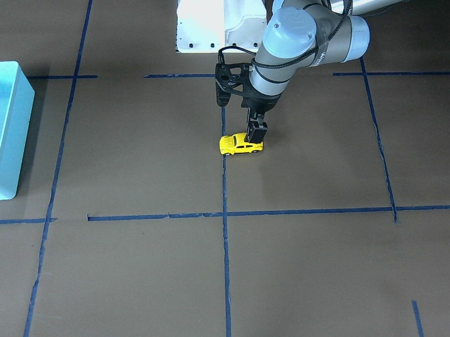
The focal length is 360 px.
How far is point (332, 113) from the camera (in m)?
0.97
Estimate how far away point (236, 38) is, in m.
1.03
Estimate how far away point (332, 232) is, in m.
0.83
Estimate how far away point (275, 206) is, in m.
0.85
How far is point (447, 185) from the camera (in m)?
0.89
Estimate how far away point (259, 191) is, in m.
0.86
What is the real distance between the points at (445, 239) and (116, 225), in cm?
75.3
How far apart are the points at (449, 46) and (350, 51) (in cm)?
63.8
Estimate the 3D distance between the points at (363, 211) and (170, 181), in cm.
46.2
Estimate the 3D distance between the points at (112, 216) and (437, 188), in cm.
77.4
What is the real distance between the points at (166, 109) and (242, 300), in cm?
51.0
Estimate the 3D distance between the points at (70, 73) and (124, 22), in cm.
22.7
